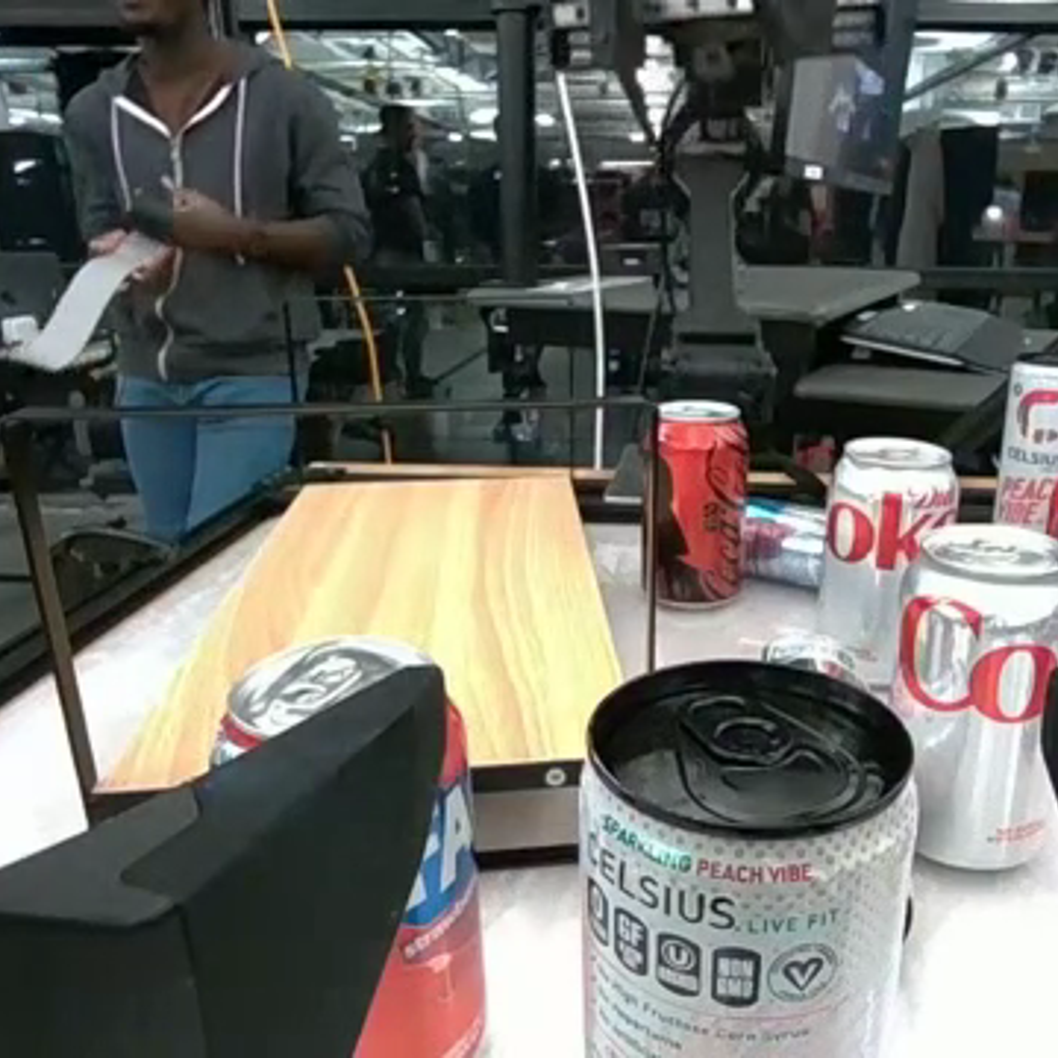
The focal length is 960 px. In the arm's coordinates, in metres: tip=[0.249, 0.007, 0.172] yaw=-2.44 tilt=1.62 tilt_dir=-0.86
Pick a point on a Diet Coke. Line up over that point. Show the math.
Diet Coke: at (991, 598)
Where the gripper would land: below the image
Offset right in the image ≈ 0.105 m
Offset up in the image ≈ 0.202 m
Image right, in the arm's axes = (cos(yaw), sin(yaw)) = (cos(-2.44), sin(-2.44)) = (-0.764, -0.645)
Image up, in the arm's axes = (-sin(yaw), cos(yaw)) = (0.645, -0.764)
Move = offset right * image right + offset up * image up = 0.105 * (-0.764, -0.645) + 0.202 * (0.645, -0.764) = (0.050, -0.222) m
Target = tip + move = (0.249, 0.007) + (0.050, -0.222) = (0.299, -0.215) m
Distance to move = sqrt(0.050^2 + (-0.222)^2) = 0.228 m
Lined up before the move (within 0.02 m)? 0.228 >= 0.02, so no
